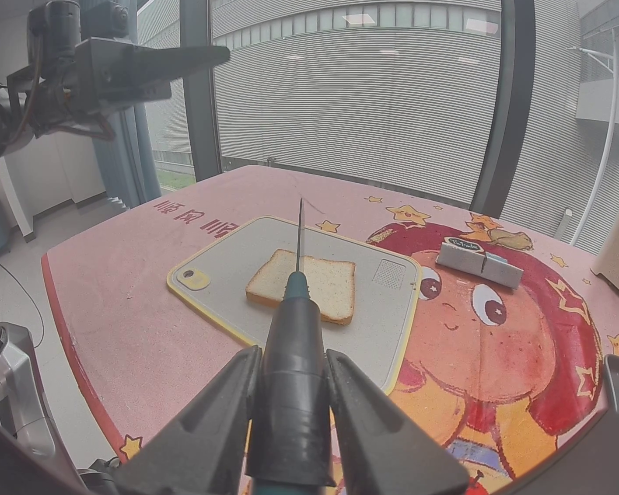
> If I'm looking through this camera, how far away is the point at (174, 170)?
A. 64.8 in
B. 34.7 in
A.
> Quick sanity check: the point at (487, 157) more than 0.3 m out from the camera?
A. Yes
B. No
A.
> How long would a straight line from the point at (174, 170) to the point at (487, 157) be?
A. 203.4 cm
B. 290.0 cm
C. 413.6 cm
A.
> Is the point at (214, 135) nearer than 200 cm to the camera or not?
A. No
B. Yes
B.
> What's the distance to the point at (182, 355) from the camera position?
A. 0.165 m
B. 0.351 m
A.
